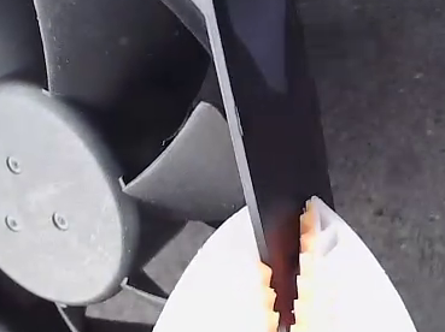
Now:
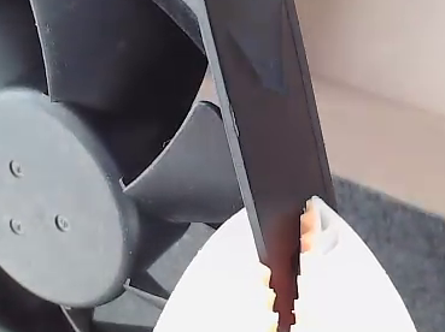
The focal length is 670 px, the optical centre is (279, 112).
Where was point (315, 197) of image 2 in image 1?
moved
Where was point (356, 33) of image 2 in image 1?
out of view
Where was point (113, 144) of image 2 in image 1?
moved
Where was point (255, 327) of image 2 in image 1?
moved
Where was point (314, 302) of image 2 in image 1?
moved
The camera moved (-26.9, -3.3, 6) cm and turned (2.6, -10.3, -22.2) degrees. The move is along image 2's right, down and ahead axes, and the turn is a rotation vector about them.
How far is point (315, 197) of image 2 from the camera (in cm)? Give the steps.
Same point in image 1: it moved, so can't triangulate
Estimated depth ≈ 14.9 cm
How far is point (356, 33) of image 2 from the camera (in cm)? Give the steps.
Same point in image 1: out of view, so can't triangulate
Estimated depth ≈ 24.9 cm
